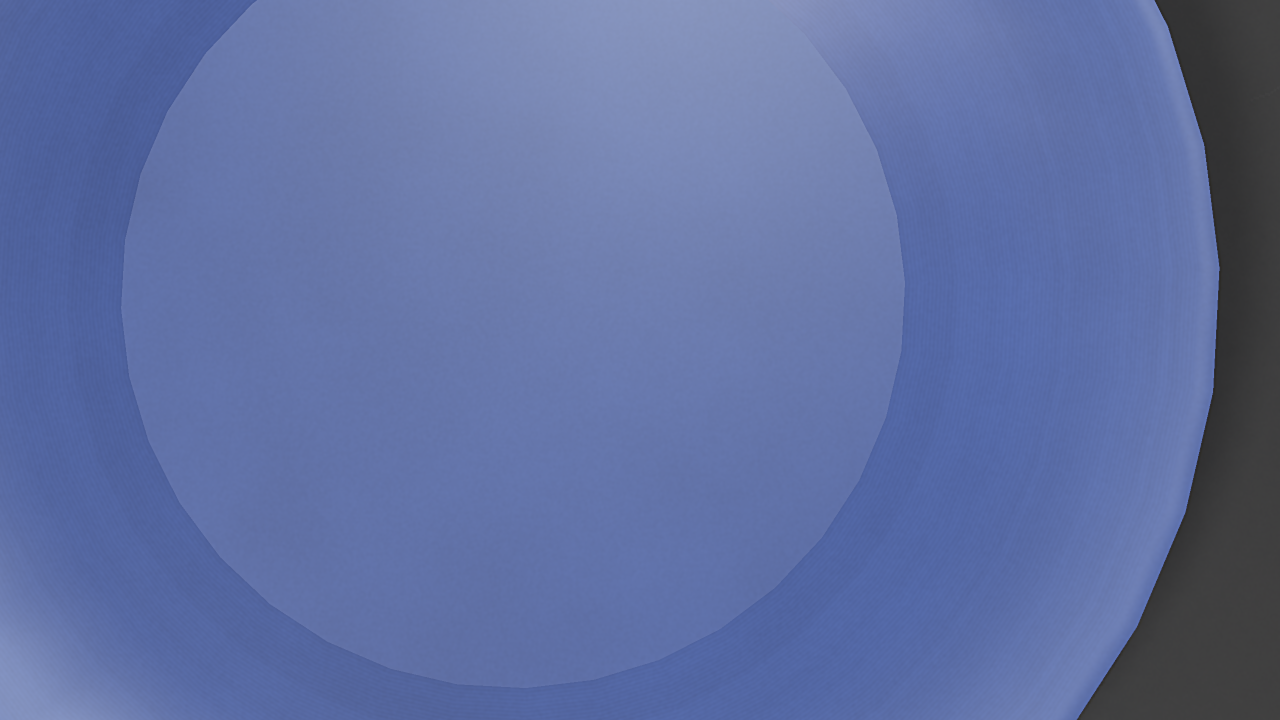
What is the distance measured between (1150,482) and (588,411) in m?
0.08

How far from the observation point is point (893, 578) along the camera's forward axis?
0.46m

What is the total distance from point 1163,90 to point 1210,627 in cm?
8.2

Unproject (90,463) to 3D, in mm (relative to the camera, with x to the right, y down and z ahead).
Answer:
(-81, 15, 465)

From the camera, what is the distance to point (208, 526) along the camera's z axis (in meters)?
0.47

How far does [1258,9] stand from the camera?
474mm

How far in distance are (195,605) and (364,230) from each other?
0.200ft

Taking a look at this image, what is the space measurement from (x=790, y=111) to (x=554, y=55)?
36mm

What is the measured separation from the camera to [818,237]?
46.9cm

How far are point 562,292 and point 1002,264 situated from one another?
0.07 meters

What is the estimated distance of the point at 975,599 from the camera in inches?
18.07

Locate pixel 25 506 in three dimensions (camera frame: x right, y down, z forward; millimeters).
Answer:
(-90, 21, 461)

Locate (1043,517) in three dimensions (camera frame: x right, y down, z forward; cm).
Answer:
(5.9, 2.3, 45.8)

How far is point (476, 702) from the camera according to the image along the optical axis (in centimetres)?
46.7

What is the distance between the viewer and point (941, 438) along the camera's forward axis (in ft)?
1.53

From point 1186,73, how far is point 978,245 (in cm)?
4.2

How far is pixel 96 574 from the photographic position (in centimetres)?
46.2

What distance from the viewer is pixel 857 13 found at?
46.6 centimetres
